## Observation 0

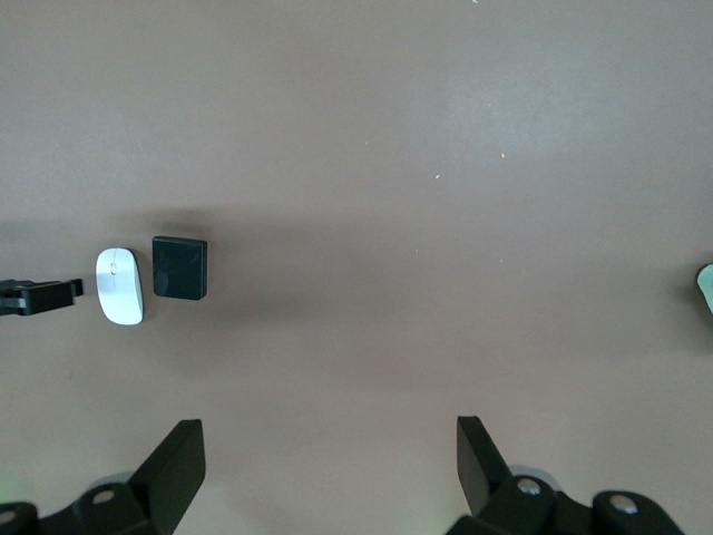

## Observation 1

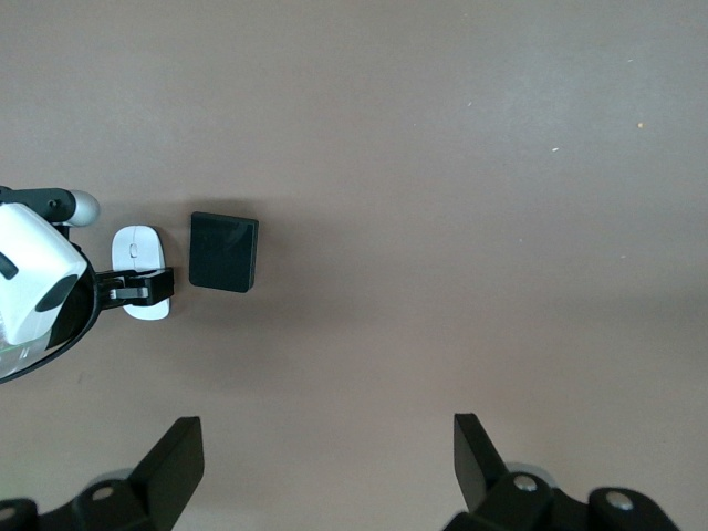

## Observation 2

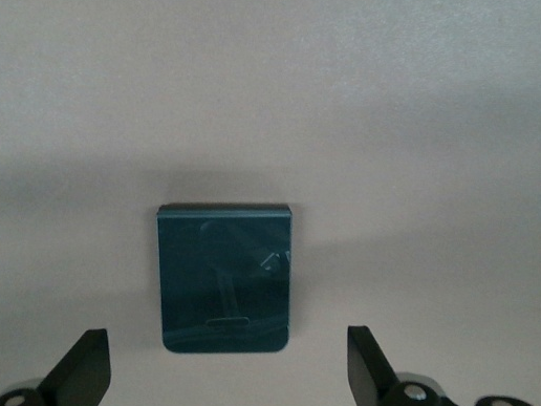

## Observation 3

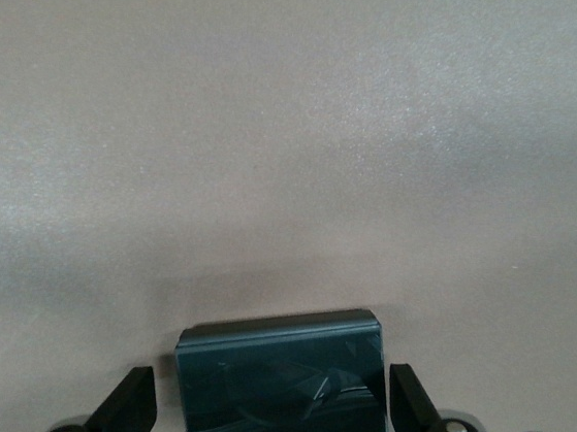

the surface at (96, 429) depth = 0.113 metres
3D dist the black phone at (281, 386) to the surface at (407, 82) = 0.114 metres
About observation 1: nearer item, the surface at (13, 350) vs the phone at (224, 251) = the surface at (13, 350)
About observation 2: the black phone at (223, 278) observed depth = 0.215 metres
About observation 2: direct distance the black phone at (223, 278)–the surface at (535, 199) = 0.180 metres
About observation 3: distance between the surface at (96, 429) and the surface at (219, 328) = 0.047 metres
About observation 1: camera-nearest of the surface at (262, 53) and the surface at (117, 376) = the surface at (262, 53)
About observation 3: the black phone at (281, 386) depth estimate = 0.132 metres
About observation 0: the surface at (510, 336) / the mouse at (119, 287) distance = 0.541 metres
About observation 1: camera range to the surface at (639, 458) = 0.501 metres
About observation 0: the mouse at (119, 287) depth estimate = 0.595 metres
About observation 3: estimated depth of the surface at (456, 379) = 0.153 metres
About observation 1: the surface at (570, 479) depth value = 0.515 metres
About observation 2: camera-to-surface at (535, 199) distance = 0.233 metres
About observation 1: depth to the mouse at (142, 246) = 0.478 metres
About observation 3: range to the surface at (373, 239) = 0.147 metres
